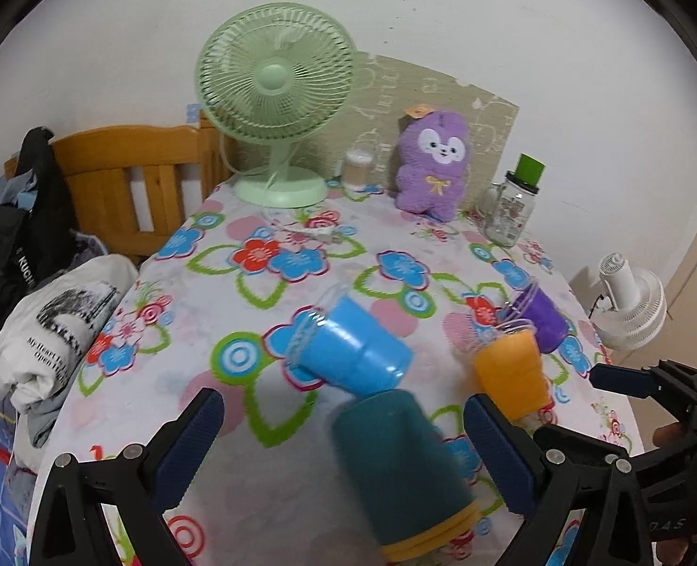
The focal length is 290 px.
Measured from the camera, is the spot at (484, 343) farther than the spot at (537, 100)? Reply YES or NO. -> NO
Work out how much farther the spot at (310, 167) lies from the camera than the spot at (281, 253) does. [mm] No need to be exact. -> Close to 222 millimeters.
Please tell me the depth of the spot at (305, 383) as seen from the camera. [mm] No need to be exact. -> 229 millimeters or so.
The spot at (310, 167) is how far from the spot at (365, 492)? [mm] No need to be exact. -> Straight line: 583 millimeters.
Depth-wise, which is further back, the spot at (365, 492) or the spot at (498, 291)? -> It would be the spot at (498, 291).
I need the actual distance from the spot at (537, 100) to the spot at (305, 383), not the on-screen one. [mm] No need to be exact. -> About 703 millimeters apart.
